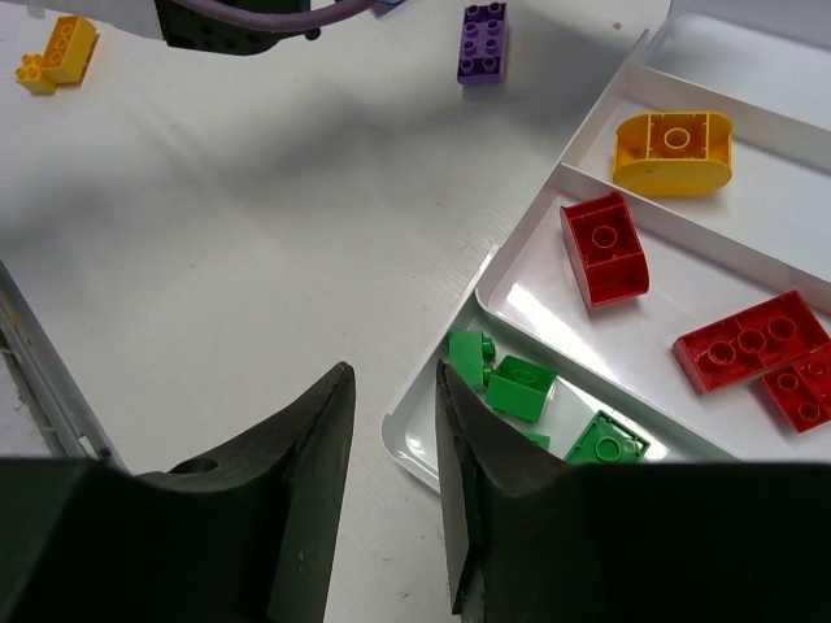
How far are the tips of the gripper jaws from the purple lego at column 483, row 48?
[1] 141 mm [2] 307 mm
[2]
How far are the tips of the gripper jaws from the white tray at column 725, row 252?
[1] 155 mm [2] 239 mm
[2]
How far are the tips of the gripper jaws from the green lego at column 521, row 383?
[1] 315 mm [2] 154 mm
[2]
